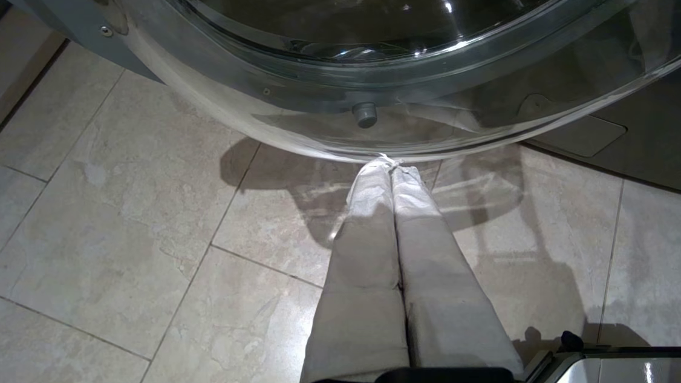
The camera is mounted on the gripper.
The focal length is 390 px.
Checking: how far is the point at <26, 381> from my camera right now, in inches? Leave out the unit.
24.7
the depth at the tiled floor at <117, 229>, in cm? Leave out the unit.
71.0
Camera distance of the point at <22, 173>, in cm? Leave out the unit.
75.7
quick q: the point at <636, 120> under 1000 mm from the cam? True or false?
true
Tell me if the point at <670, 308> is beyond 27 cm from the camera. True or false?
true
